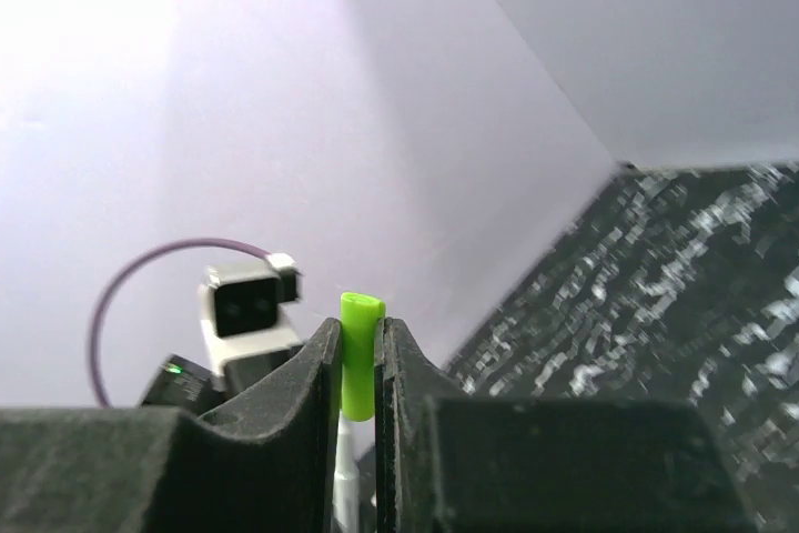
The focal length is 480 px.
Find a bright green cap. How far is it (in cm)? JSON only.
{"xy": [362, 308], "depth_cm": 13.8}
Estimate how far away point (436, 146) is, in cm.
76.9
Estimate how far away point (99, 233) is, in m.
0.67
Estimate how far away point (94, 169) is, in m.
0.65
